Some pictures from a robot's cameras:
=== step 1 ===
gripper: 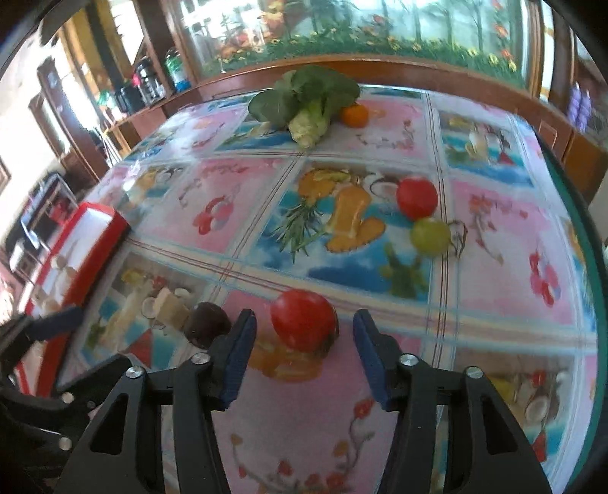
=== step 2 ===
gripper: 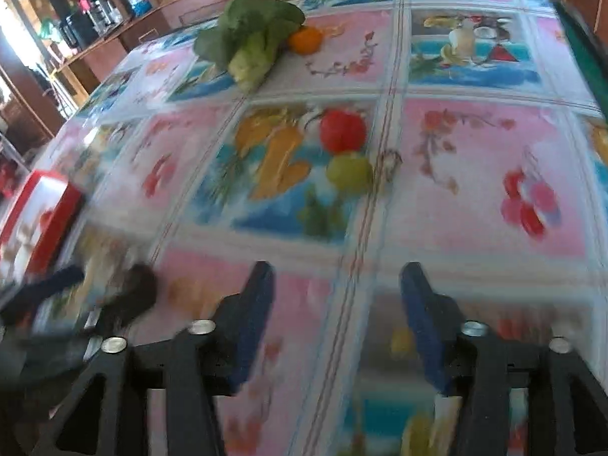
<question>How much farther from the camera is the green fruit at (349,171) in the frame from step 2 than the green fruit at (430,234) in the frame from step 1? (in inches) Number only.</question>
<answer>1.9</answer>
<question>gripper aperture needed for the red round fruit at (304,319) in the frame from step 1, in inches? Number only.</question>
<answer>1.2</answer>
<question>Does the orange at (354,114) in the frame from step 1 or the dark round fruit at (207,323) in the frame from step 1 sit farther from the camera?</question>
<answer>orange</answer>
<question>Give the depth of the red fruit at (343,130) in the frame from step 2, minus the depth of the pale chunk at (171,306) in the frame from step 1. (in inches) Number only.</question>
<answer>2.6</answer>
